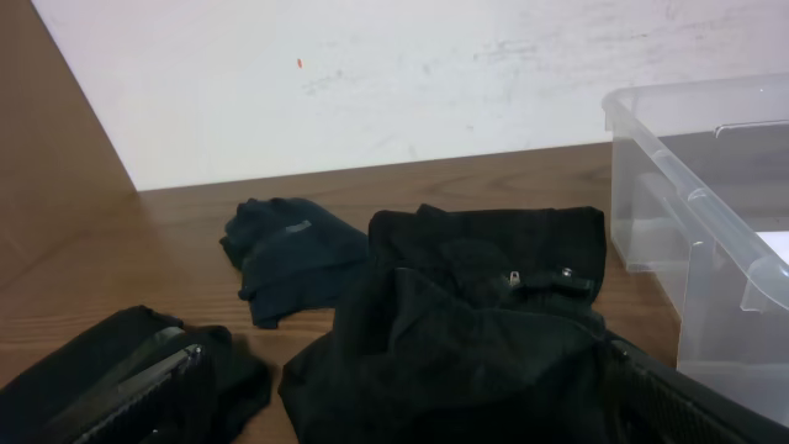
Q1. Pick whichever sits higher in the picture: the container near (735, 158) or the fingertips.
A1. the container near (735, 158)

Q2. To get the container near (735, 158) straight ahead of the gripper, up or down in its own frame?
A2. down

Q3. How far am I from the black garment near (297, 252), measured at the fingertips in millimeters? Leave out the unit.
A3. 313

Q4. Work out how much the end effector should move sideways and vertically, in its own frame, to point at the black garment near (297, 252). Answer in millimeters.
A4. 98 left / 126 down

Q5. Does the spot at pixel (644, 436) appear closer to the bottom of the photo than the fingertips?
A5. yep

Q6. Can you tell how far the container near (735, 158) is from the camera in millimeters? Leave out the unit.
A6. 353

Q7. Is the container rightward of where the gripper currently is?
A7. yep

